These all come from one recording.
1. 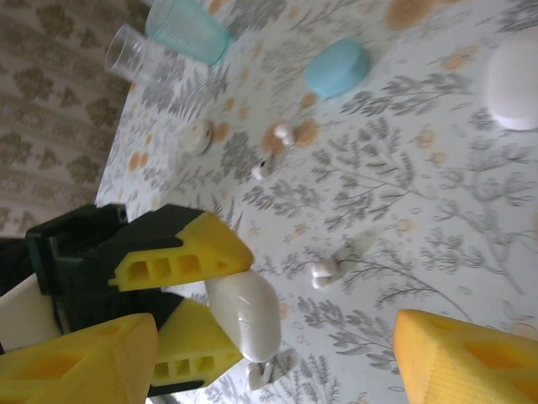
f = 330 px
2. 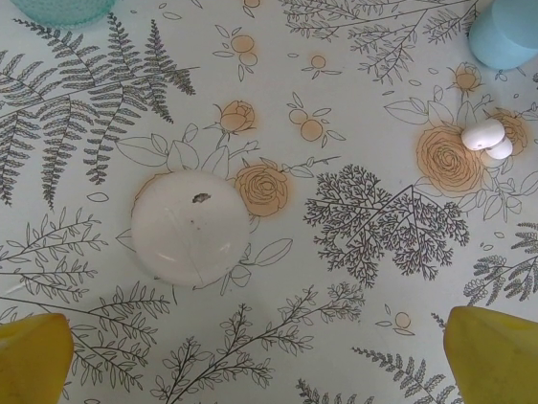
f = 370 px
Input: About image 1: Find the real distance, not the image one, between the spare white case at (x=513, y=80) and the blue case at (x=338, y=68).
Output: The 3D distance between the spare white case at (x=513, y=80) and the blue case at (x=338, y=68) comes to 5.4 inches.
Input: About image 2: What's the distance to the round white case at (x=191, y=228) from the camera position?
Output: The round white case at (x=191, y=228) lies at roughly 5.9 inches from the camera.
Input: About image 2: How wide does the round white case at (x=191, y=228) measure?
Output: The span of the round white case at (x=191, y=228) from edge to edge is 1.9 inches.
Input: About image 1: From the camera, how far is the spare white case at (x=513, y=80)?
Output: Looking through the camera, the spare white case at (x=513, y=80) is about 7.6 inches away.
